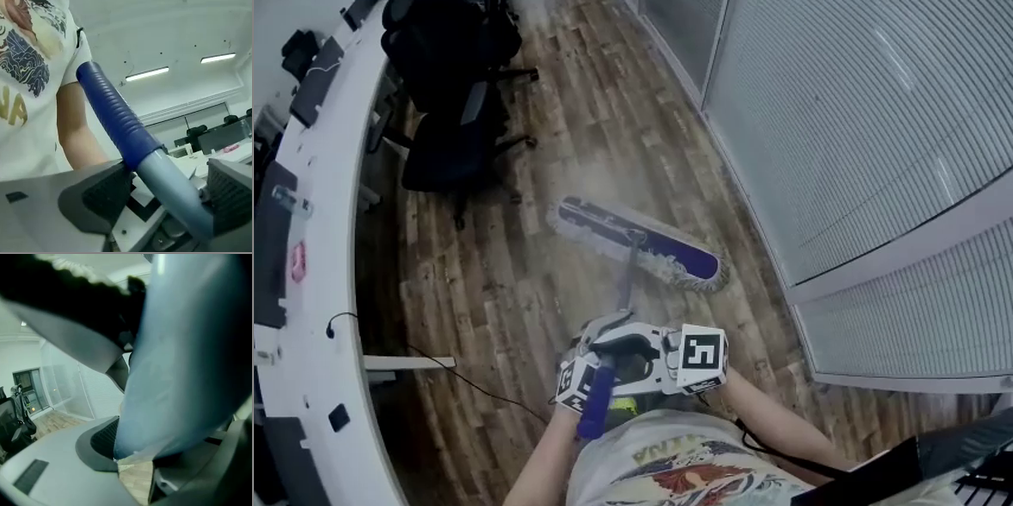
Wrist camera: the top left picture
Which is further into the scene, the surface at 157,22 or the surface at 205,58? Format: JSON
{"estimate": "surface at 205,58"}
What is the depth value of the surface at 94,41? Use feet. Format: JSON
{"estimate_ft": 9.7}
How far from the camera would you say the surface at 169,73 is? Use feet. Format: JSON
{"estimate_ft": 15.0}
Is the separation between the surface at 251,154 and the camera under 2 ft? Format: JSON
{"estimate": false}
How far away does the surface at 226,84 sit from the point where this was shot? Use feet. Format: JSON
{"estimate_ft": 13.0}
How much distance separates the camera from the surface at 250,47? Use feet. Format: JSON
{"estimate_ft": 8.2}
